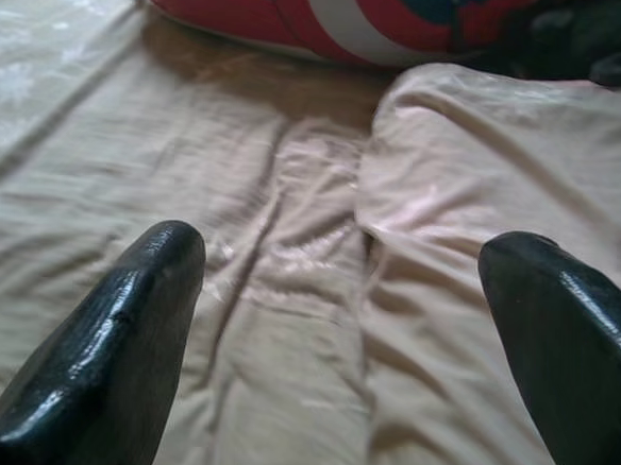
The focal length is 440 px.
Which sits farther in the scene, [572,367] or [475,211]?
[475,211]

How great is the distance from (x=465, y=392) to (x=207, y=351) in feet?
0.70

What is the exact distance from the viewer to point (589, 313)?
67mm

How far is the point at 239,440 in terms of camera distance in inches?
13.20

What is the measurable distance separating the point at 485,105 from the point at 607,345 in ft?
1.54

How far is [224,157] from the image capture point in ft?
1.75

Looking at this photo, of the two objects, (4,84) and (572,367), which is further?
(4,84)

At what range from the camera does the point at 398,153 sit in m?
0.46

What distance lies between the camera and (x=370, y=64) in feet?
2.10

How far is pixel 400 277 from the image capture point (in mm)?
341

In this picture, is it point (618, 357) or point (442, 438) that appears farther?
point (442, 438)

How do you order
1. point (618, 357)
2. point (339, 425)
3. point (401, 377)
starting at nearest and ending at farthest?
point (618, 357) → point (401, 377) → point (339, 425)

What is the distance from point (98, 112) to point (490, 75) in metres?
0.50

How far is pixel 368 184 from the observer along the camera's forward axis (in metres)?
0.46

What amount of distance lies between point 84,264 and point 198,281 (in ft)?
1.20

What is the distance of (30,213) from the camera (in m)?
0.44

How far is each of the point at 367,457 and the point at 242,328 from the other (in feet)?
0.50

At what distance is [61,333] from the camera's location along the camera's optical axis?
63 mm

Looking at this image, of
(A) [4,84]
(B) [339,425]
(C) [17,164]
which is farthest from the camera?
(A) [4,84]

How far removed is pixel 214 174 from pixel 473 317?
33.6cm

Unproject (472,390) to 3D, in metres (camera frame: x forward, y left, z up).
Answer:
(0.269, -0.102, -0.099)

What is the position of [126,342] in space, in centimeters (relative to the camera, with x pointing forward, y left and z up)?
(6.3, 2.7, -1.6)

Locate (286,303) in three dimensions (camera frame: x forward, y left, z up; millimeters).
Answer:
(416, 23, -68)
